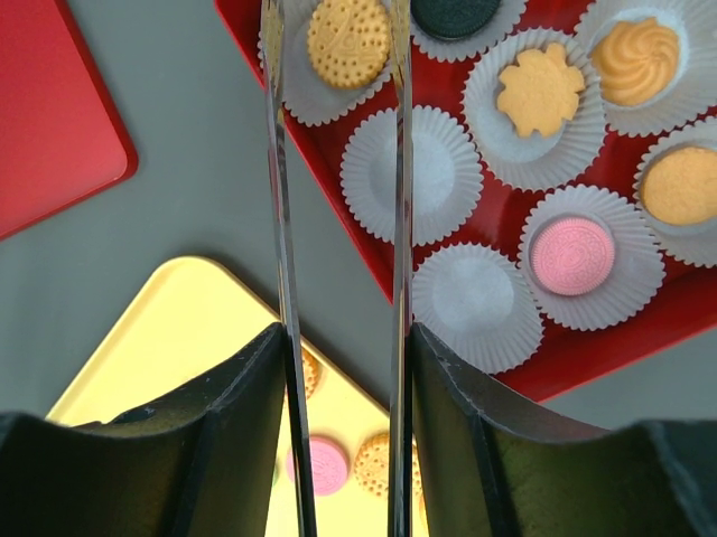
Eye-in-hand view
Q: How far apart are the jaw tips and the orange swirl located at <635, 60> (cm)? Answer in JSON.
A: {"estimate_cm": 19.9}
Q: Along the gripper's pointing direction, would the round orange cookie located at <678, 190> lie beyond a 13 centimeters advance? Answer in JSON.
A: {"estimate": false}
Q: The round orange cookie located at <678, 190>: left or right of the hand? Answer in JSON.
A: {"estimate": "right"}
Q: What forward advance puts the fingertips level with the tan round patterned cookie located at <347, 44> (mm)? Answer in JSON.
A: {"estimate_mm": 156}
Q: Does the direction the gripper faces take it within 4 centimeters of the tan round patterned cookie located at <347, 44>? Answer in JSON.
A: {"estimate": true}
